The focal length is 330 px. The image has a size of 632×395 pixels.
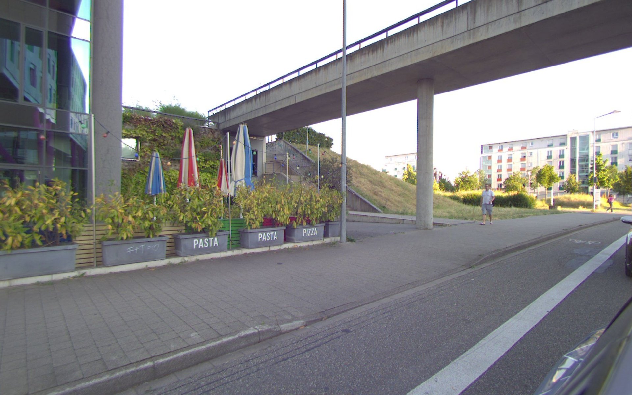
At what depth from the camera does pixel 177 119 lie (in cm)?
1950

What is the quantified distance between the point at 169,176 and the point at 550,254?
18.3 meters

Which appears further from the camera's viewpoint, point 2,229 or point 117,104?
point 117,104

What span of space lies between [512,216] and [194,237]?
1813 cm

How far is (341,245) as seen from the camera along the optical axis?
8.28m

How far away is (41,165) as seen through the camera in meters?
11.6

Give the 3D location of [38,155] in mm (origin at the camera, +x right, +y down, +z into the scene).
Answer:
(-9680, -1286, 11564)

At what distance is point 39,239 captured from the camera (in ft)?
16.2

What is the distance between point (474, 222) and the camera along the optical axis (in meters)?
14.2

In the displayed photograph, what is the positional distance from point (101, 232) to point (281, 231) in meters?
3.62

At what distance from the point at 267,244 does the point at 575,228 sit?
1261cm

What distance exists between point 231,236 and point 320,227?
7.92 ft

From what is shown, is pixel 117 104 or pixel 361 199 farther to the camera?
pixel 361 199

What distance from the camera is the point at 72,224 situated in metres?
5.51

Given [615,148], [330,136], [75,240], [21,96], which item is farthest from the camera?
[615,148]

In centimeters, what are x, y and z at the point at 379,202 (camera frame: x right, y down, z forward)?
(444, 56, 2143)

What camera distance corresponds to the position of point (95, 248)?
5826mm

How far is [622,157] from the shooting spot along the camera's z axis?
3086 inches

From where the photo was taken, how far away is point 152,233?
6.02 m

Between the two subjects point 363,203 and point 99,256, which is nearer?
point 99,256

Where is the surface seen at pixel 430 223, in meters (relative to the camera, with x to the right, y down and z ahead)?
(4.46, 1.07, 12.29)

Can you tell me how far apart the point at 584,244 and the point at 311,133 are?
2296 centimetres

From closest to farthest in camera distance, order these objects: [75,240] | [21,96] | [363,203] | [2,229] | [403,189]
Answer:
1. [2,229]
2. [75,240]
3. [21,96]
4. [363,203]
5. [403,189]
